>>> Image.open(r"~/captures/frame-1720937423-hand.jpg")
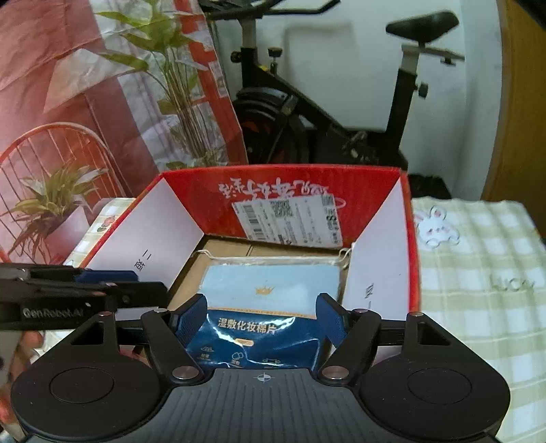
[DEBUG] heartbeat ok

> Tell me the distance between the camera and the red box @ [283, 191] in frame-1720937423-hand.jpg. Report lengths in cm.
27.9
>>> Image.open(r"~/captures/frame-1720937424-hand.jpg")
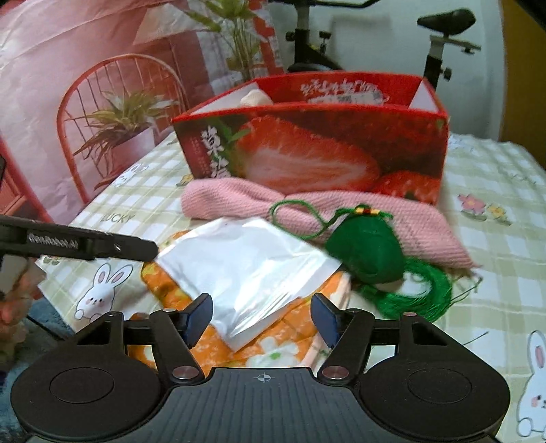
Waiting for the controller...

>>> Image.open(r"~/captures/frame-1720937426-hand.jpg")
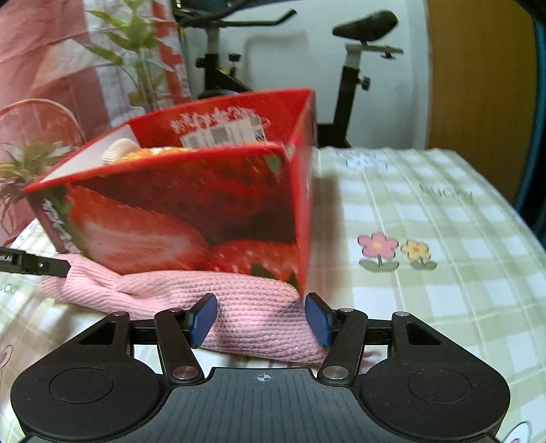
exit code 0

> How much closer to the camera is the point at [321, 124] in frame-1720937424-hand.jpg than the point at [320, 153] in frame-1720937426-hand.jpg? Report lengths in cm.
22.6
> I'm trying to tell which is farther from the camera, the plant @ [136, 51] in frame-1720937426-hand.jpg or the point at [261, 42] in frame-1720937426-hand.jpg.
point at [261, 42] in frame-1720937426-hand.jpg
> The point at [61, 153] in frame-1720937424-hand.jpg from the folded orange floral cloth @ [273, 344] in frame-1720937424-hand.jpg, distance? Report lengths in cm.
66.8
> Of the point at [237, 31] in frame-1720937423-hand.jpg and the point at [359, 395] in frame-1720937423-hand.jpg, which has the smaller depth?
point at [359, 395] in frame-1720937423-hand.jpg
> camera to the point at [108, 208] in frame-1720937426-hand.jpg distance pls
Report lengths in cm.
16.5
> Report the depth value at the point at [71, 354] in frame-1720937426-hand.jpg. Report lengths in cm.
5.2
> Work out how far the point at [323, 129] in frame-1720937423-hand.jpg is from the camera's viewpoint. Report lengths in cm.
88.3
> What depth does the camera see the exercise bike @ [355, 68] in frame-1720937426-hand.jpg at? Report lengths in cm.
69.3
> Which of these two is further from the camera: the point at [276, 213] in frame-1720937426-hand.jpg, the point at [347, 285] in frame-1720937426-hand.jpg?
point at [347, 285] in frame-1720937426-hand.jpg
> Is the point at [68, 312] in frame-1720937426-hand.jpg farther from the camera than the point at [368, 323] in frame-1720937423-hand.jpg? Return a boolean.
true
